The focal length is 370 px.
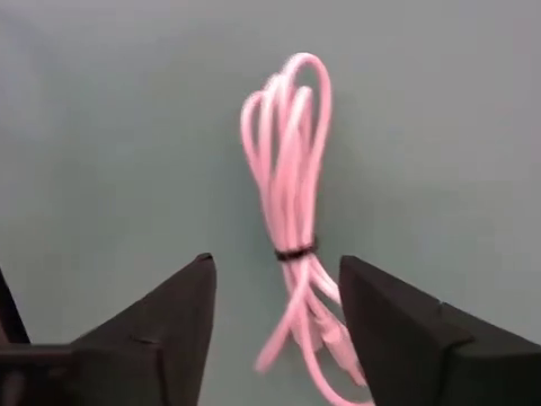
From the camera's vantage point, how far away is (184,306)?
0.232 feet

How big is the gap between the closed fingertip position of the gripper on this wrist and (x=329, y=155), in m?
0.05

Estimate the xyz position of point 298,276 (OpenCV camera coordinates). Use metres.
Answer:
(0.009, 0.026, 0.129)

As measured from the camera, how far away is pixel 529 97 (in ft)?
0.45

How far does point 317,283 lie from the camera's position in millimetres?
135

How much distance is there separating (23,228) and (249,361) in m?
0.11

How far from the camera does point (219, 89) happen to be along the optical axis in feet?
0.44

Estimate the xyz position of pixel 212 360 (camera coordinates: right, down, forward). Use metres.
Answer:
(-0.025, 0.067, 0.152)

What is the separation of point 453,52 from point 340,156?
0.05 metres

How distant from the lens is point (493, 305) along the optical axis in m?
0.15

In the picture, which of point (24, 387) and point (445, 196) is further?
point (445, 196)

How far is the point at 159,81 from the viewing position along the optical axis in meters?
0.13

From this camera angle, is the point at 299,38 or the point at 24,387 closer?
the point at 24,387

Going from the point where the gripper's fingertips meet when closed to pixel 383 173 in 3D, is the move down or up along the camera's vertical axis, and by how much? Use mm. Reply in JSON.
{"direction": "up", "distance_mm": 31}

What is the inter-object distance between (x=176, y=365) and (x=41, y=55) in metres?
0.13

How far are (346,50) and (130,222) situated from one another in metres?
0.10

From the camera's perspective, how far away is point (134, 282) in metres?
0.14

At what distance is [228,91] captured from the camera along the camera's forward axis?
0.14 metres

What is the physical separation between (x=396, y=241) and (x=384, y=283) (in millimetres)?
62

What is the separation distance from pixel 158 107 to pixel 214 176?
33 mm

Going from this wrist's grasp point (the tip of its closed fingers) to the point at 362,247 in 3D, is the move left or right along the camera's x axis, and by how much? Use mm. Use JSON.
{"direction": "right", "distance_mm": 33}

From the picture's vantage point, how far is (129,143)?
0.14 m

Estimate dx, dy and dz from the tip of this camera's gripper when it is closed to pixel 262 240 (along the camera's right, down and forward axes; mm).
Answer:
(-6, -5, 35)

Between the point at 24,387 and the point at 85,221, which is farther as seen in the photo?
the point at 85,221

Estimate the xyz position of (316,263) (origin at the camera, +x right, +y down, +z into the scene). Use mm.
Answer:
(16, 22, 133)
